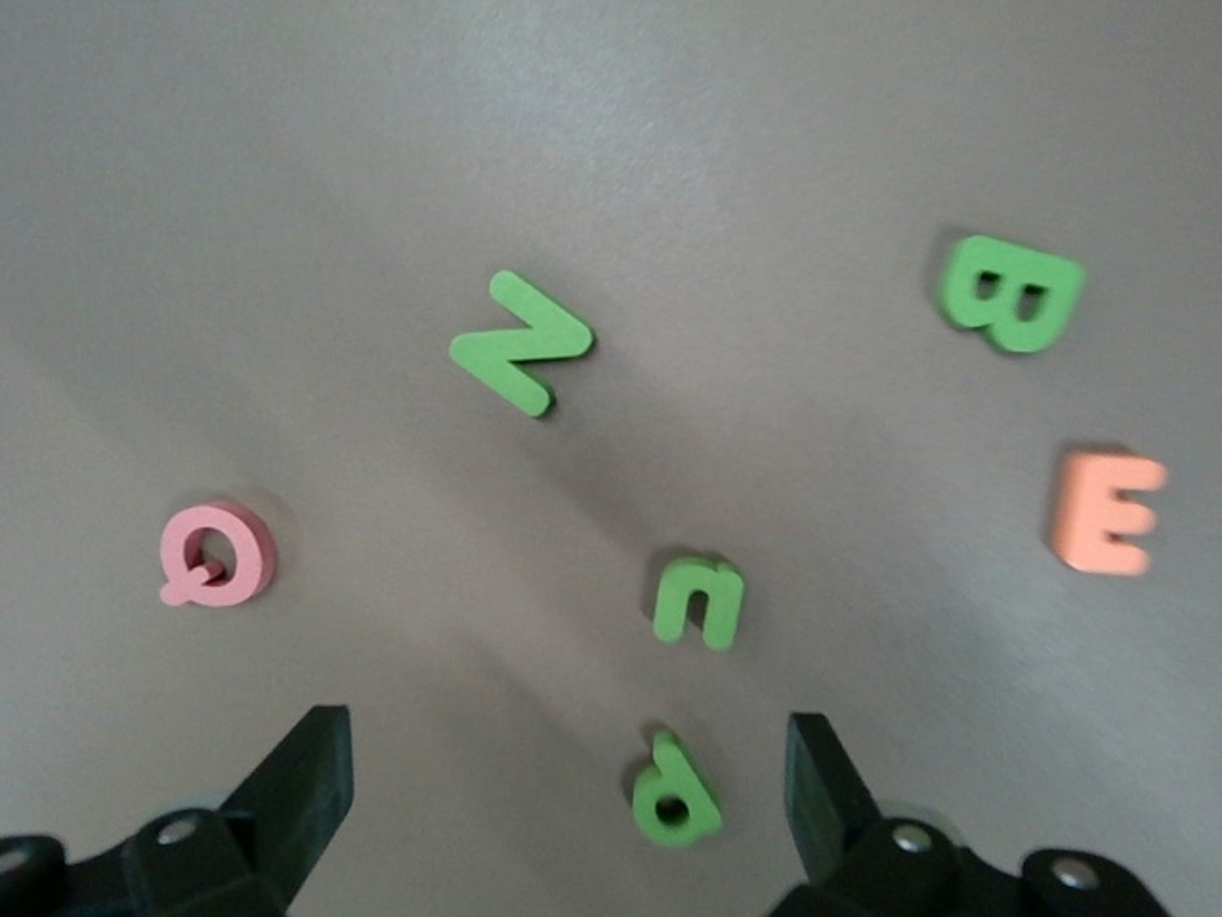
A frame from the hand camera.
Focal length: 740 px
Query: Is the small green letter at (1012, 291) narrow enough relative to a 2 cm gripper opening? Answer yes or no.
Result: no
Query: Given the small green letter at (1012, 291), is the orange letter at (1096, 514) down or up from it in the picture?
Result: down
Query: To place the orange letter at (1096, 514) at the horizontal centre of the image, should we move it left or right?
Result: left
